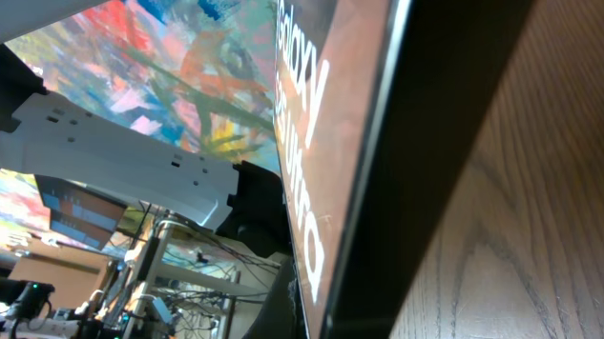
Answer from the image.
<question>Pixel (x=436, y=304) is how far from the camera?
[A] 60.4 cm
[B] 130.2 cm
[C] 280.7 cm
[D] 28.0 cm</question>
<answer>[D] 28.0 cm</answer>
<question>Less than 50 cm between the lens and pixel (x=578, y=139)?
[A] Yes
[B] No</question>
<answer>[A] Yes</answer>
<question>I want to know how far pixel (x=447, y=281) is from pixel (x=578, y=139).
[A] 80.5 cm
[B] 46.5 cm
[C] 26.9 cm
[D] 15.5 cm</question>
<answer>[D] 15.5 cm</answer>
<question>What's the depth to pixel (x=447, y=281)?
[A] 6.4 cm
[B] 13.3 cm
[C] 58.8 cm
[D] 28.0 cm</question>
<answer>[D] 28.0 cm</answer>
